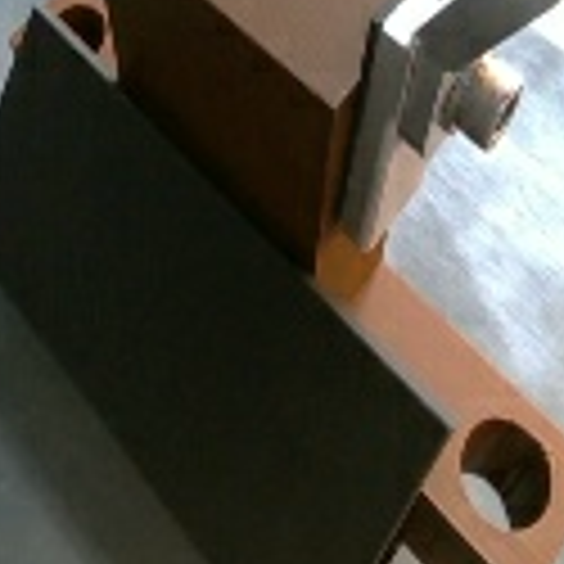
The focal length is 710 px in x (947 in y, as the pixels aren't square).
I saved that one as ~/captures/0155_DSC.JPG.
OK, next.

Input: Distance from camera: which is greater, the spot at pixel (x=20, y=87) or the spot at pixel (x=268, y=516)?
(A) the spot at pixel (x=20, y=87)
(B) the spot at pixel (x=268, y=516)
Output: A
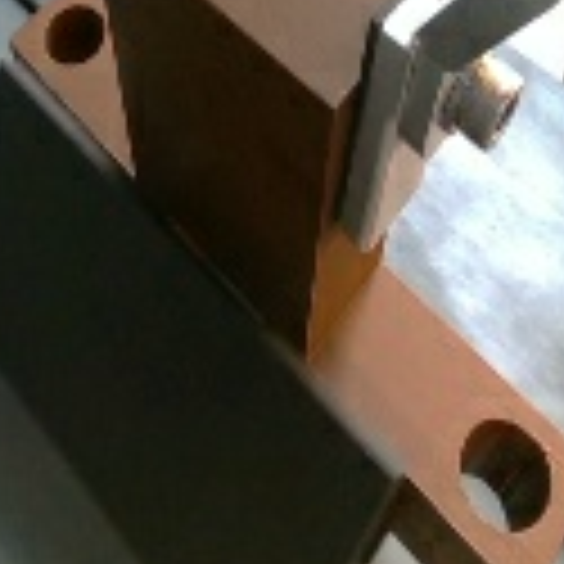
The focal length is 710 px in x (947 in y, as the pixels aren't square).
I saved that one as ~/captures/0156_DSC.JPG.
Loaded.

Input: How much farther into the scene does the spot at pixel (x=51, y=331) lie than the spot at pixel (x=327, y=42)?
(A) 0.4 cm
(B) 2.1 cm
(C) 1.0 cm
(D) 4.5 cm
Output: D
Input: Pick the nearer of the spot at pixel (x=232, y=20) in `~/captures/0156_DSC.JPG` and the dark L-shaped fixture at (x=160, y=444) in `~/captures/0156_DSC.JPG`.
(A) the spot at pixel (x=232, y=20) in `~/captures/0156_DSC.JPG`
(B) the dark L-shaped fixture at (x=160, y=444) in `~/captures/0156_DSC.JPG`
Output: A
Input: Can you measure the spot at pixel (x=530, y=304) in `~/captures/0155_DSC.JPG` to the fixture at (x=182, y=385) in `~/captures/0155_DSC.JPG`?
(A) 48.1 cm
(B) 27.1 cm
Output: B
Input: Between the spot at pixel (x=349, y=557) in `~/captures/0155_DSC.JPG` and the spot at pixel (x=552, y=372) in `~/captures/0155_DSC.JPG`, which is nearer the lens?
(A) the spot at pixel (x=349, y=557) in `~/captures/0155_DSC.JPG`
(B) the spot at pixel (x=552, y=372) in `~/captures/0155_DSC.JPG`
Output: A
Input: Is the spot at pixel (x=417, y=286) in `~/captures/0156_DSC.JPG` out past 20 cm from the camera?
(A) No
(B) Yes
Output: B
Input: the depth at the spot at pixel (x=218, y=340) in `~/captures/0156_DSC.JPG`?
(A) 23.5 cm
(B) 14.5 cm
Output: B
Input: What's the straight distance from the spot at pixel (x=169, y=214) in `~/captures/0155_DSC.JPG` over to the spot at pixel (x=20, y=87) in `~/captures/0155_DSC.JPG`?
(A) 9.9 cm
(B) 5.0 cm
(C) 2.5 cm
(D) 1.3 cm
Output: B
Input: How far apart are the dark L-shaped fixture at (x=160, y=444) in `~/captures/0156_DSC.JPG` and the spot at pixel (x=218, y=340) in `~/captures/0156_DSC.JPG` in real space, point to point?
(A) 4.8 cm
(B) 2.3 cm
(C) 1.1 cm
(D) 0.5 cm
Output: B
